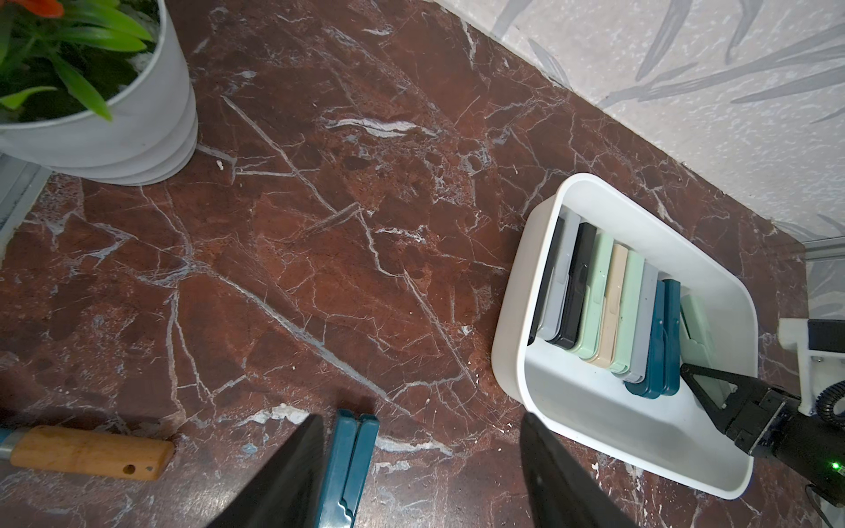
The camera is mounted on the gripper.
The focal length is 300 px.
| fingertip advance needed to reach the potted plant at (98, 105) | 3.7 in |
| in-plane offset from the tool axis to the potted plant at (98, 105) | 6.0 in left, 3.4 in up |
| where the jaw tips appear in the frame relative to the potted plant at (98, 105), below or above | below |
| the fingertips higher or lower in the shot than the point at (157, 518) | higher |
